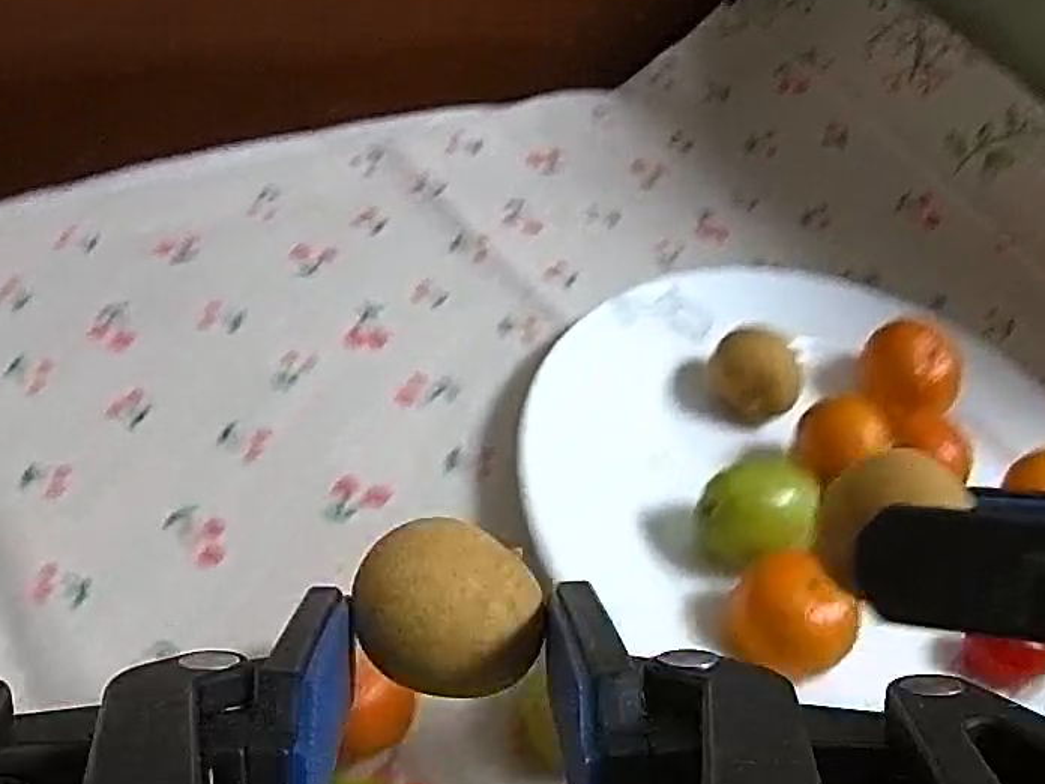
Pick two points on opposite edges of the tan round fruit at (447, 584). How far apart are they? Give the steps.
Real span ≈ 2.5 cm
Edge pixels: (447, 520), (447, 697)
Span in the image = 697 - 520 = 177 px
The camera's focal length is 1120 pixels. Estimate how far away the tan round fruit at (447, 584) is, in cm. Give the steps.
Depth = focal length × real span / span in the image = 1120 × 2.5 / 177 = 15.8 cm
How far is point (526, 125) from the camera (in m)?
0.442
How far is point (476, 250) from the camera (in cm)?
38.3
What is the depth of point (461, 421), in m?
0.322
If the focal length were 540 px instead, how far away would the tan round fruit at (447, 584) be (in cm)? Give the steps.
Depth = focal length × real span / span in the image = 540 × 2.5 / 177 = 7.6 cm
